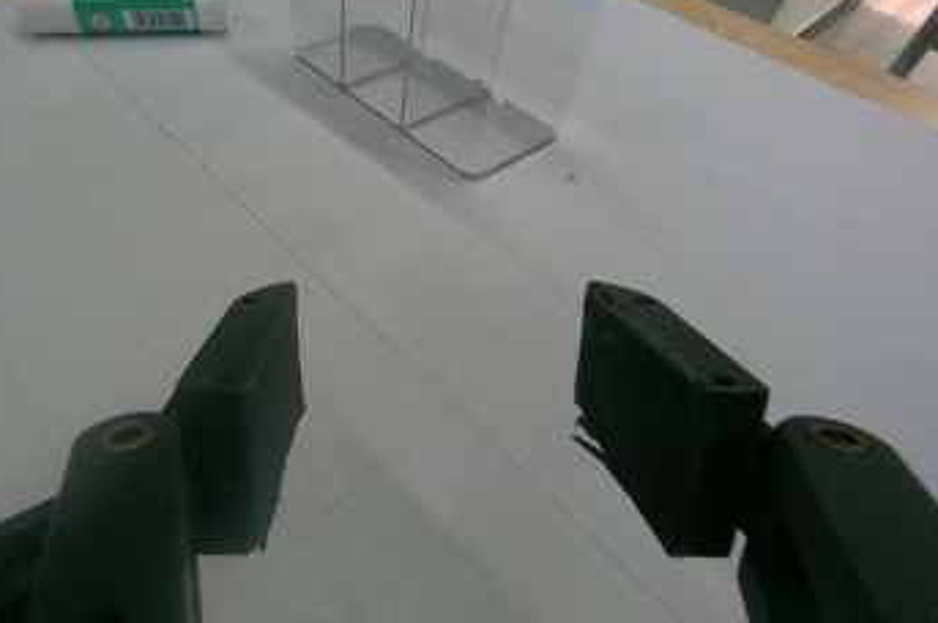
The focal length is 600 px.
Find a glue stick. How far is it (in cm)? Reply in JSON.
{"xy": [67, 4], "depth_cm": 27.7}
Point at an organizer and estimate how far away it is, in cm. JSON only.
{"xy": [449, 42], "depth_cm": 20.9}
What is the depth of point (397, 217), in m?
0.223
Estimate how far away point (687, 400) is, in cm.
7.2
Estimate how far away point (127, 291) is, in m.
0.191
